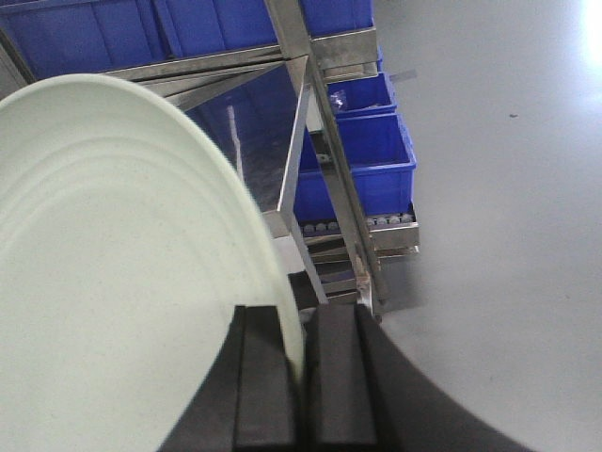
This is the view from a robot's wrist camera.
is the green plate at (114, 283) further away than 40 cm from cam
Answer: No
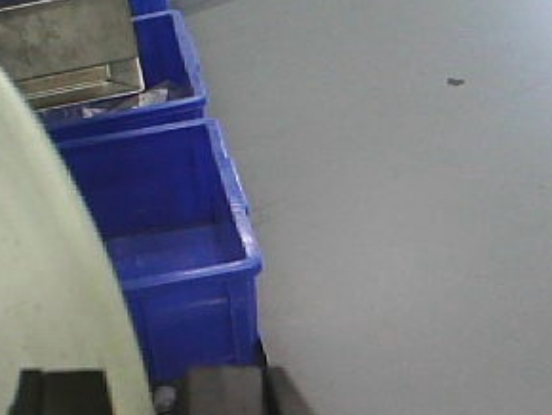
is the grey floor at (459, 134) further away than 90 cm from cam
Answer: Yes
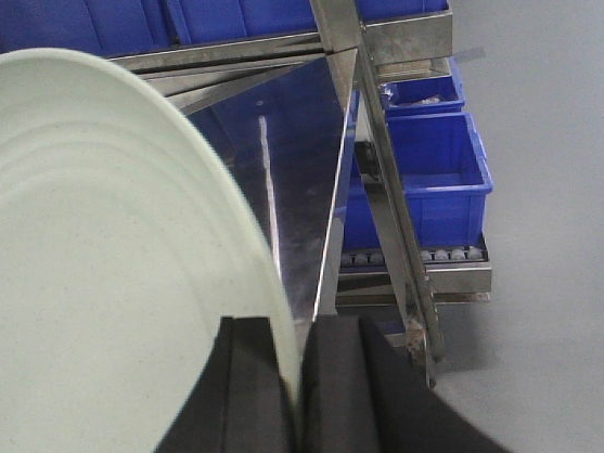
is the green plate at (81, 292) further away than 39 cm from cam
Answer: No
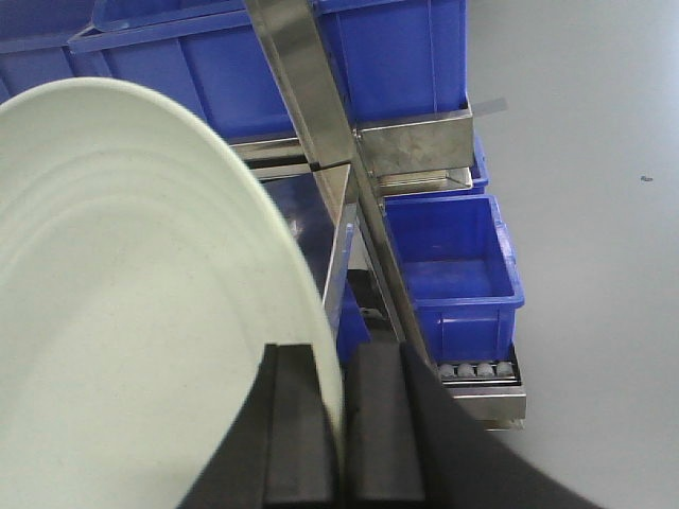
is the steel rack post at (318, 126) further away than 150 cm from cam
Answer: No
